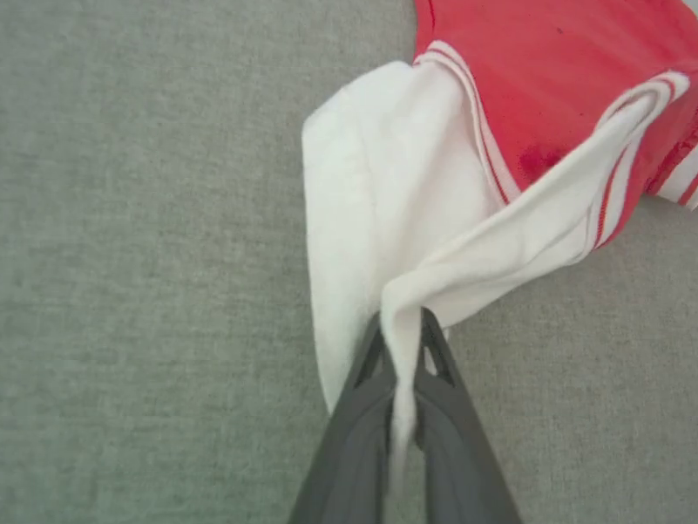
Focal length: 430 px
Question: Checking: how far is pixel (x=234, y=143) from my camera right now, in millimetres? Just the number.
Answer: 140

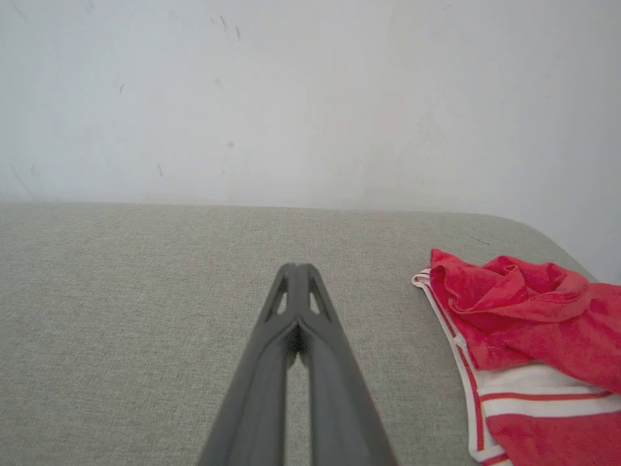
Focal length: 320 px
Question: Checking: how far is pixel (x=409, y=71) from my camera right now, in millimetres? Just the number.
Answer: 448

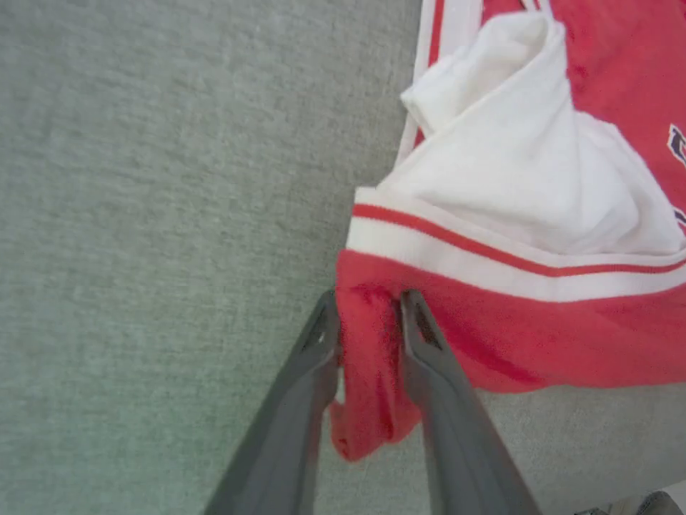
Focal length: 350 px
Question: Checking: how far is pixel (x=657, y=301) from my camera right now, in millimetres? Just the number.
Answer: 137

